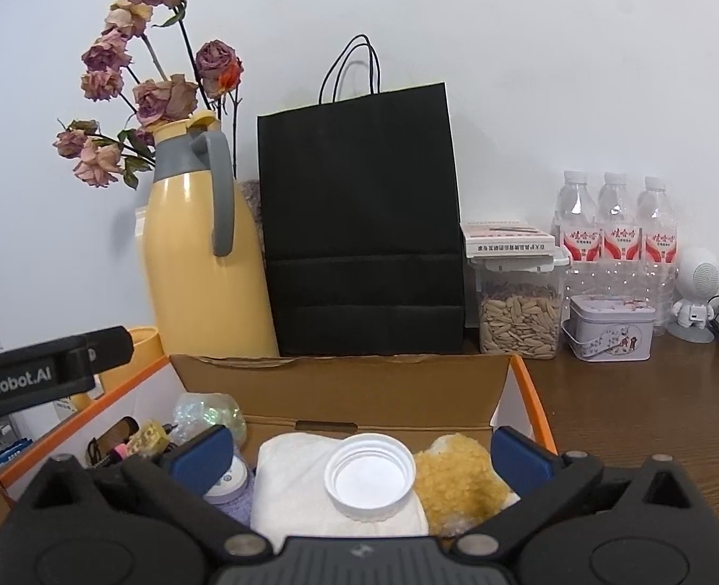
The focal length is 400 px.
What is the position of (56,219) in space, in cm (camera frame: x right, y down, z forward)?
(-76.6, -21.0, 78.0)

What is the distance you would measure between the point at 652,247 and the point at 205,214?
1.823ft

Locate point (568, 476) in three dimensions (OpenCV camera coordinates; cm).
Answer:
(4.5, 3.8, 7.0)

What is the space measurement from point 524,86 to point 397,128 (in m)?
0.22

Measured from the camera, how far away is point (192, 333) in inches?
15.63

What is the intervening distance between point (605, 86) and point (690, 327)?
37.4 centimetres

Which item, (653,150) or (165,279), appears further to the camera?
(653,150)

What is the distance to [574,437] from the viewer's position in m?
0.28

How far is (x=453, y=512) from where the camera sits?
0.584ft

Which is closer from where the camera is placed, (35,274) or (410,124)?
(410,124)

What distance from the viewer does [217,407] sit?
0.955 feet

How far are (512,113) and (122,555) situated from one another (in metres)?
0.59

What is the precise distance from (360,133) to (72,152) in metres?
0.48

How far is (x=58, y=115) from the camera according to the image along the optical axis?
2.308 feet

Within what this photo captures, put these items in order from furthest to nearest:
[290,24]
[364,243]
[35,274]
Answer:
[35,274]
[290,24]
[364,243]

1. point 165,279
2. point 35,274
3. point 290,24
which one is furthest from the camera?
point 35,274

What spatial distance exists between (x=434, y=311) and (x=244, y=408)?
0.25 m

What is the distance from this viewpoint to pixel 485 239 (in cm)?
39.5

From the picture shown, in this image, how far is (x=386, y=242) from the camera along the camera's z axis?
473mm

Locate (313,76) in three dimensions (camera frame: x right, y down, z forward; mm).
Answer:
(-70, -338, 549)

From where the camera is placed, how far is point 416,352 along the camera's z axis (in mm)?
487

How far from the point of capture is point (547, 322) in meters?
0.42

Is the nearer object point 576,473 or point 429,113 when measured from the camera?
point 576,473
